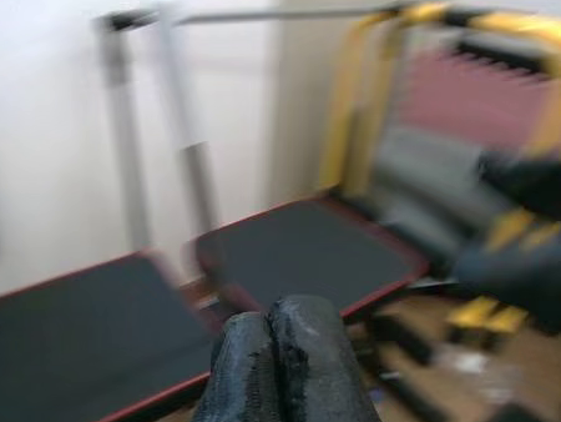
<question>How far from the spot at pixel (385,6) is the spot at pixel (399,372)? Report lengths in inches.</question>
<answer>30.1 inches.</answer>
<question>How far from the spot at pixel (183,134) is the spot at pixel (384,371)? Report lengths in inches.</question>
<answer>32.0 inches.</answer>
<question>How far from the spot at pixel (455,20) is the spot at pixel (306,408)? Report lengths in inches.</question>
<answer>46.7 inches.</answer>
